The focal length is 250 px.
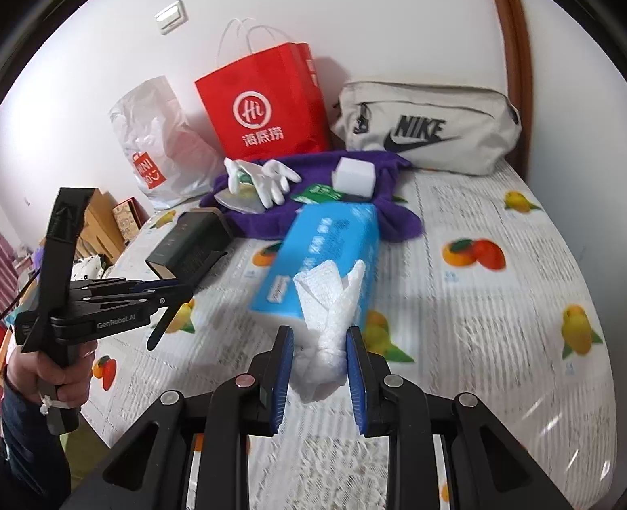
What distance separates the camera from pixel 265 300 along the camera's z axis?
0.21 meters

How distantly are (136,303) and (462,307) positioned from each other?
282mm

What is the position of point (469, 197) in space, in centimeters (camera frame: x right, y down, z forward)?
(24.3, -9.5, 32.8)

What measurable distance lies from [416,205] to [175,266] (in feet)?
1.14

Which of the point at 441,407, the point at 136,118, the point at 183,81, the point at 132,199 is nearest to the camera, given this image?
the point at 441,407

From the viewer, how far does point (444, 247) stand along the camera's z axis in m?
0.27

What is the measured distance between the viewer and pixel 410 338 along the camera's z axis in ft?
0.67

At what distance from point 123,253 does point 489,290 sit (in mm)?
720

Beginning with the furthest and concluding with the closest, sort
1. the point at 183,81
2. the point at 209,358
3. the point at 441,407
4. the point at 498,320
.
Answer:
the point at 183,81
the point at 209,358
the point at 498,320
the point at 441,407

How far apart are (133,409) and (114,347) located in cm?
13.0

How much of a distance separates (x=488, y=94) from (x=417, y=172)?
0.22 meters

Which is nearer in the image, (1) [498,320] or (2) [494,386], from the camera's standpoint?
(2) [494,386]

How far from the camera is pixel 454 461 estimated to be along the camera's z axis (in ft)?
0.14

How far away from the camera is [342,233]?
0.24 meters

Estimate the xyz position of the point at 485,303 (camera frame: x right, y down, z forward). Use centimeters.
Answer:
(17.4, 4.7, 20.4)

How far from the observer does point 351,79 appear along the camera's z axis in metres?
0.40

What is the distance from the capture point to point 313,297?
14.4cm

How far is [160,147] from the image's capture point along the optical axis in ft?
1.41

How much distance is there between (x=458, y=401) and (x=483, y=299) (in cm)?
19.9

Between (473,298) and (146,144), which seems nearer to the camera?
(473,298)

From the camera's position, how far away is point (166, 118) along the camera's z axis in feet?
1.35

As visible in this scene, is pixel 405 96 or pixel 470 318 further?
pixel 405 96

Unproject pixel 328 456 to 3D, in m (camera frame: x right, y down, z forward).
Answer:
(0.011, 0.155, 0.146)
